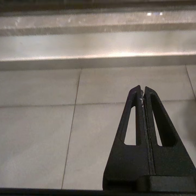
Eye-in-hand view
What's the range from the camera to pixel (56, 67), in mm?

1034 mm

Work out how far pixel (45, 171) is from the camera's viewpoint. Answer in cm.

73.4 cm

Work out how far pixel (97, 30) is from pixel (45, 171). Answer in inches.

24.6 in

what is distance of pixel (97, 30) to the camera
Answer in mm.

800 mm

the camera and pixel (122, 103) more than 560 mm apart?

yep

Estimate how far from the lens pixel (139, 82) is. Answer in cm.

89.9 cm

